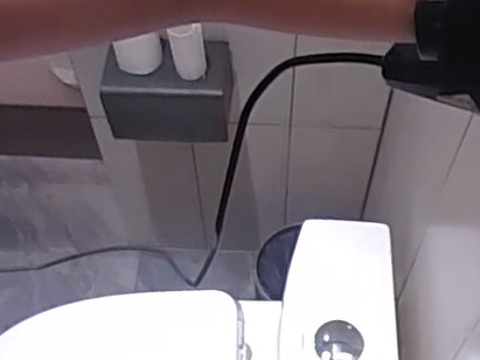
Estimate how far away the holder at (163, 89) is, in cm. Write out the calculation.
Endpoints: (99, 90), (233, 90)
Real span: about 22.0 cm
Apparent span = 233 - 99 = 134 px
Focal length: about 670 px
Distance from the camera = focal length * real span / apparent span = 670 * 22.0 / 134 = 110.0 cm
